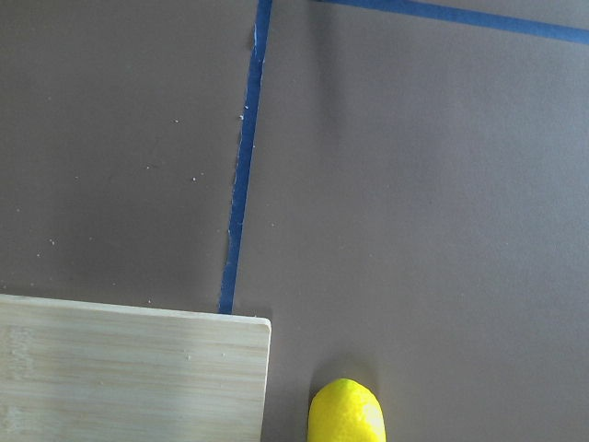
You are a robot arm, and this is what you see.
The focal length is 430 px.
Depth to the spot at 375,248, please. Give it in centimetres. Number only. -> 32
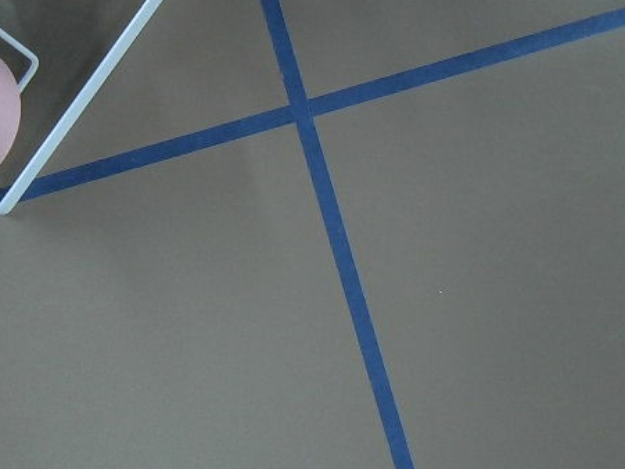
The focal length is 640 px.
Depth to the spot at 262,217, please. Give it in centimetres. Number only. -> 35
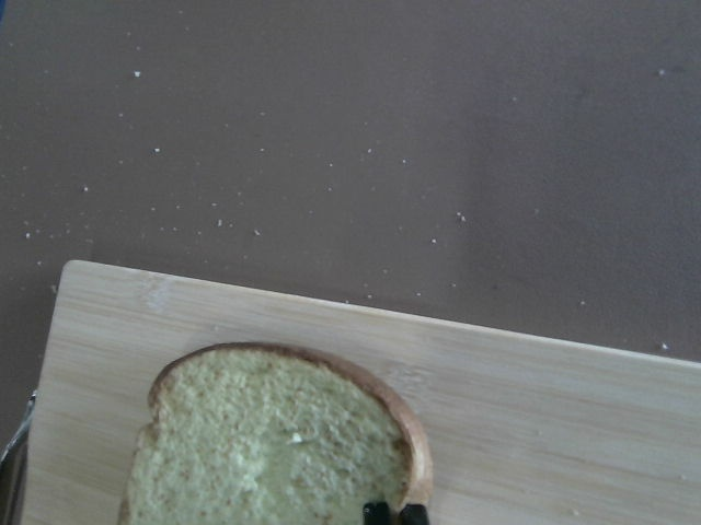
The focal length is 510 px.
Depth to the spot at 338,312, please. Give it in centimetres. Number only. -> 19
